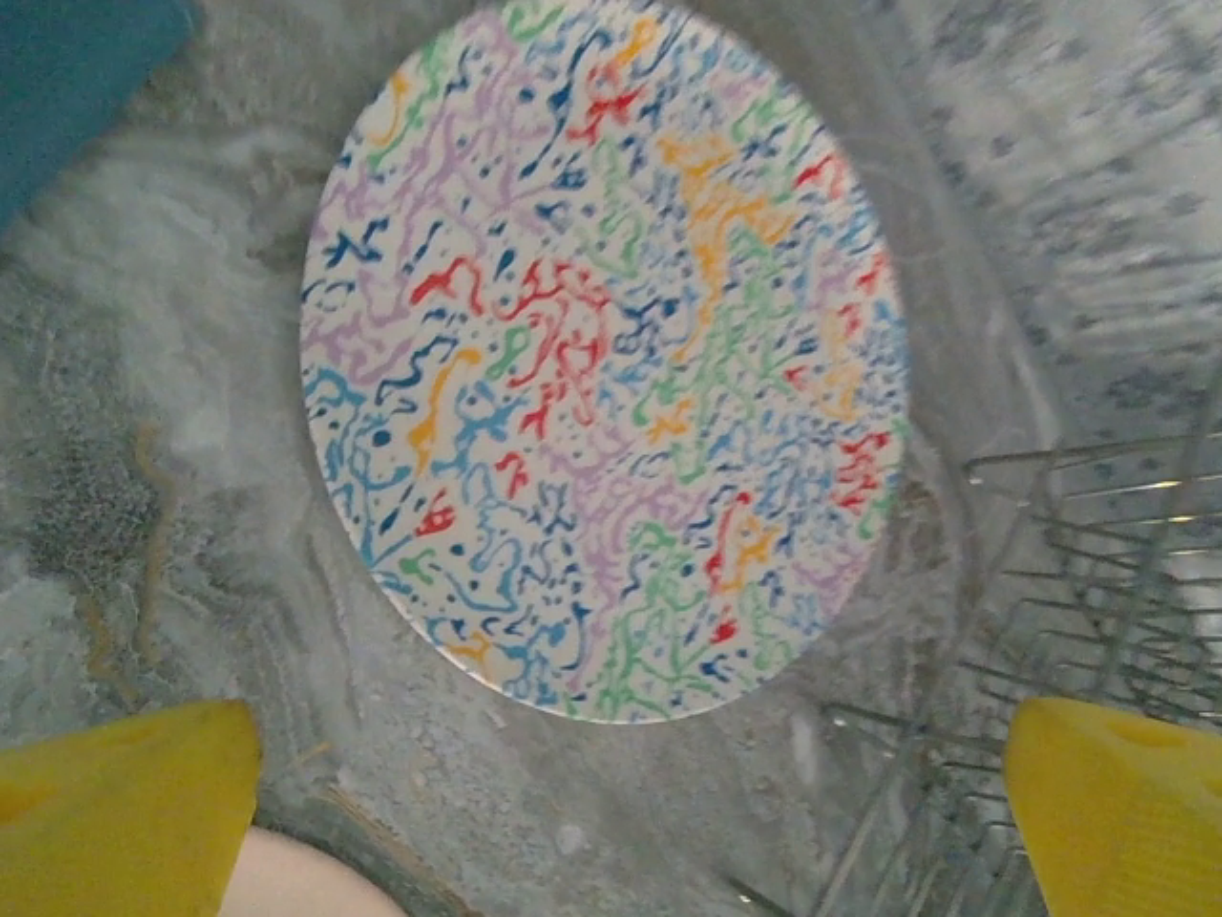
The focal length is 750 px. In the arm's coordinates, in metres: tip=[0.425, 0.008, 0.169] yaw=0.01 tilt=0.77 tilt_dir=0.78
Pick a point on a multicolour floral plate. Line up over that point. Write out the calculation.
Multicolour floral plate: at (604, 358)
Spot straight below the gripper: (336, 606)
Gap right in the image ≈ 0.088 m
Gap up in the image ≈ 0.080 m
Image right, in the arm's axes = (cos(yaw), sin(yaw)) = (cos(0.01), sin(0.01)) = (1.000, 0.010)
Image up, in the arm's axes = (-sin(yaw), cos(yaw)) = (-0.010, 1.000)
Move = gap right * image right + gap up * image up = 0.088 * (1.000, 0.010) + 0.080 * (-0.010, 1.000) = (0.087, 0.081) m
Target = tip + move = (0.425, 0.008) + (0.087, 0.081) = (0.512, 0.089) m
Distance to move = sqrt(0.087^2 + 0.081^2) = 0.119 m
Lined up before moving (within 0.02 m)? 0.119 >= 0.02, so no
